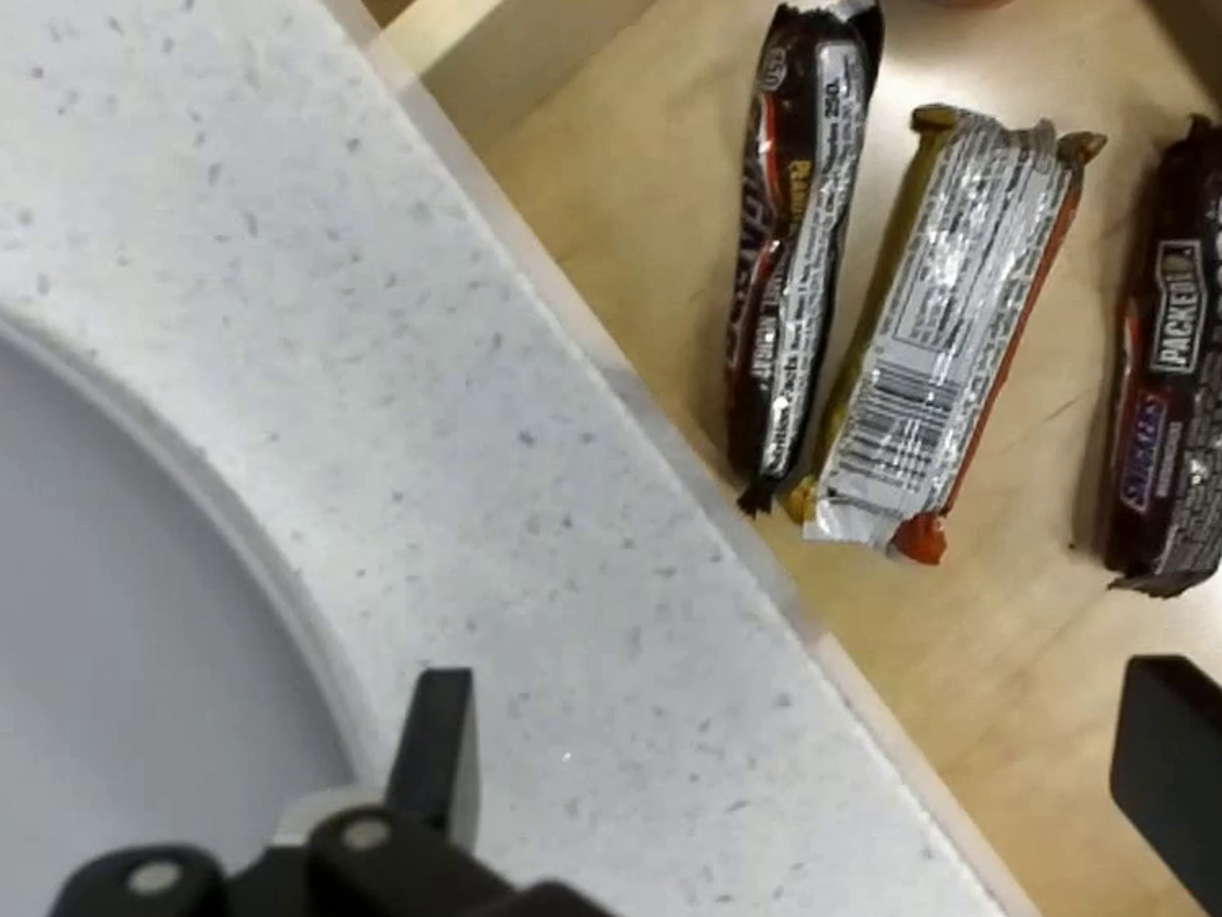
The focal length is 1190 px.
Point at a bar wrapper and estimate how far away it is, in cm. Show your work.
Position in the image: (987, 206)
Edges: (874, 546), (1009, 127)
Size in the image = √((1009 − 874)² + (546 − 127)²) = 440 px
Real size ≈ 11.5 cm
Depth = focal length × real size / size in the image = 1190 × 11.5 / 440 = 31.1 cm
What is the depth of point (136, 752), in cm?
24.0
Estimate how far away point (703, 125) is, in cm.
34.1
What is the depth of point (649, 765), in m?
0.22
